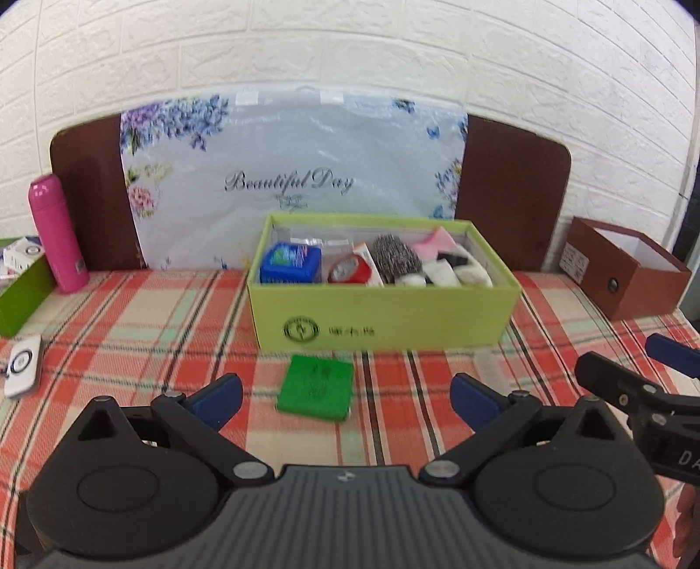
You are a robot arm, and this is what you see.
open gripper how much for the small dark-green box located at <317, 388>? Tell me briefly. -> roughly 6.2 centimeters
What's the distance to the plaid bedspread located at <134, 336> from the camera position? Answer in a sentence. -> It's about 33.2 centimeters away.
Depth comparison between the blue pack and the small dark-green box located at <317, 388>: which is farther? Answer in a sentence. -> The blue pack is further.
